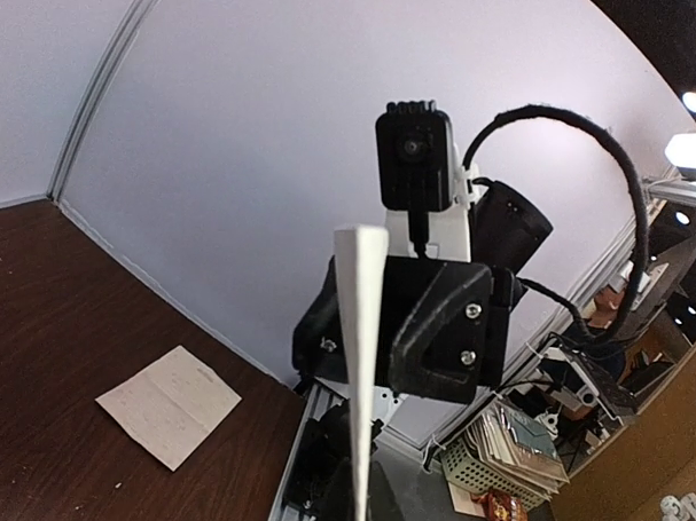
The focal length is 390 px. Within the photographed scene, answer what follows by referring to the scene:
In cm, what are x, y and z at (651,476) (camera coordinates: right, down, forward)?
(195.1, 137.0, 166.3)

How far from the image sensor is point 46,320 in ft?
1.464

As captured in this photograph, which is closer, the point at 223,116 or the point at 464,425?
the point at 223,116

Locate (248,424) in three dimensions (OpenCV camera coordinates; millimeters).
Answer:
(-159, 257, 557)

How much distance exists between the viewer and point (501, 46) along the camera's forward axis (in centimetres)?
55.7

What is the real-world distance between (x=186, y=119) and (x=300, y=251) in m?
0.335

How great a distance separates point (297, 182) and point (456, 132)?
0.939 feet

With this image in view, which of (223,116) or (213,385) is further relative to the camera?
(223,116)

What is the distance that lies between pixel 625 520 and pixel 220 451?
2613mm

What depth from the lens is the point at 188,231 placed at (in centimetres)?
70.5

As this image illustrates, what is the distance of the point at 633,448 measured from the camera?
1.967m

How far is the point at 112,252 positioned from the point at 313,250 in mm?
436

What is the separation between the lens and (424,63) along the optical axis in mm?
585

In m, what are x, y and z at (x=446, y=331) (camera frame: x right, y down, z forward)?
(0.043, 0.031, 0.164)

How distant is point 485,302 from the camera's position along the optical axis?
0.162 meters

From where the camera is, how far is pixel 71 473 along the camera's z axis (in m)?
0.308

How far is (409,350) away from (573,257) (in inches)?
25.54

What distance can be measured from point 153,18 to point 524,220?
2.558ft

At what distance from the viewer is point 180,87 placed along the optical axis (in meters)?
0.639

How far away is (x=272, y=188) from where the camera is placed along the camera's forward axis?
26.33 inches
